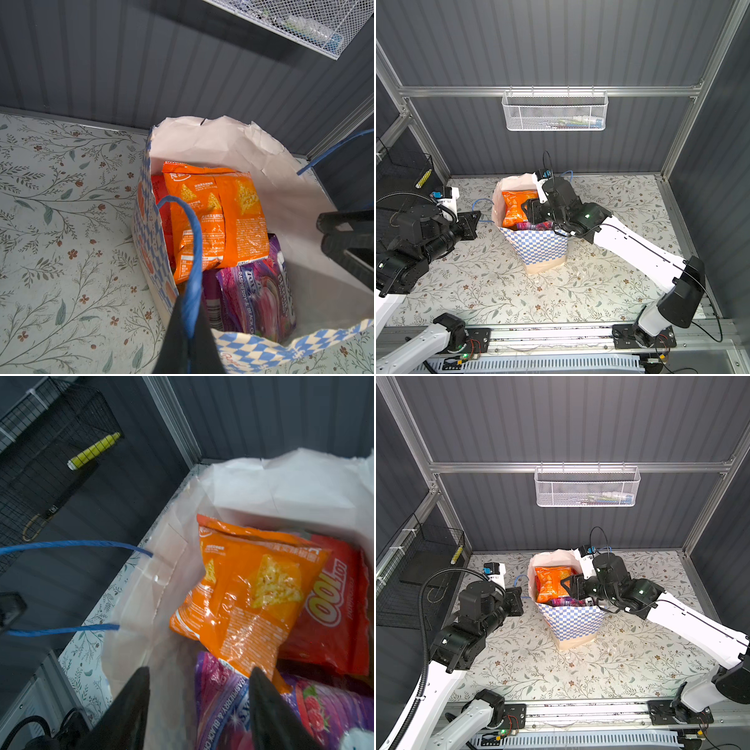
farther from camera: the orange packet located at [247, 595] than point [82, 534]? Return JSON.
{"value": false}

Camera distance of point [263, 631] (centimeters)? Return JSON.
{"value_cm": 16.6}

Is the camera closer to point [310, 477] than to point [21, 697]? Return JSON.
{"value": true}

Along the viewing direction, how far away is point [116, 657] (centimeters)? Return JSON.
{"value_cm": 19.2}

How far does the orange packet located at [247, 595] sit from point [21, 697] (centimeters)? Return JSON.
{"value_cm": 72.6}

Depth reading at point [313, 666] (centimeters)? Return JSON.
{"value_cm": 18.4}

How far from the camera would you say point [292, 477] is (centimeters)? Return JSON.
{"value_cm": 18.9}

